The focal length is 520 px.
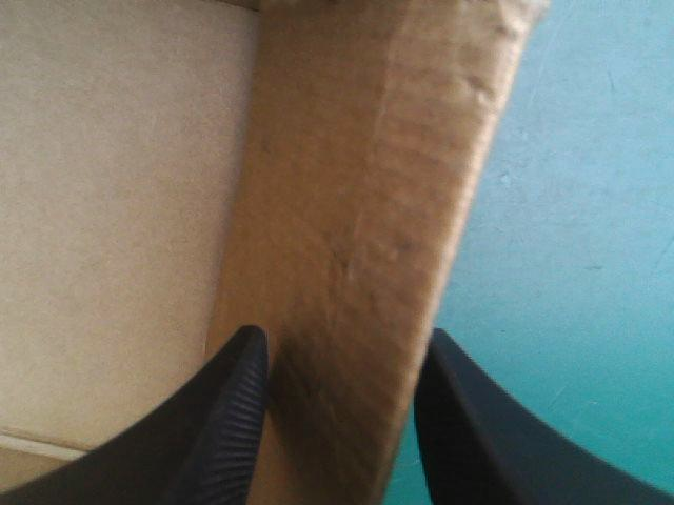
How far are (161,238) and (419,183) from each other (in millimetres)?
122

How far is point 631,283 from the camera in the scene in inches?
7.60

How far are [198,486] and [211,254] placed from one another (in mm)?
124

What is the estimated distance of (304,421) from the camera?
4.49 inches

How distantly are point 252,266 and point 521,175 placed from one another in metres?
0.10

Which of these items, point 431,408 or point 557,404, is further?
point 557,404

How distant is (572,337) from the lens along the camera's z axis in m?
0.20

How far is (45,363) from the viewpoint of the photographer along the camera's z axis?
194 millimetres

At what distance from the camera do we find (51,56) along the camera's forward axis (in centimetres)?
16.9

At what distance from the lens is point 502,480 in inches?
2.57

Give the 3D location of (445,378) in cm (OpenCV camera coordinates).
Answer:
(2.0, 2.7, 9.5)

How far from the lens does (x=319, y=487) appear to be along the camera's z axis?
0.362ft

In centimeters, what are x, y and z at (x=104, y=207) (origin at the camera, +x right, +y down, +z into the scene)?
(-8.0, -0.7, 18.1)

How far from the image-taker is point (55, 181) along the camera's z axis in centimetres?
17.8

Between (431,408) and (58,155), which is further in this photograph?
(58,155)

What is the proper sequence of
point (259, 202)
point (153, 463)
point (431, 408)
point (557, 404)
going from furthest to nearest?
point (557, 404) > point (259, 202) > point (431, 408) > point (153, 463)

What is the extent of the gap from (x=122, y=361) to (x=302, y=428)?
0.353 ft

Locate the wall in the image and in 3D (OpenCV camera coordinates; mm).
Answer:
(370,188), at (7, -8, 99)
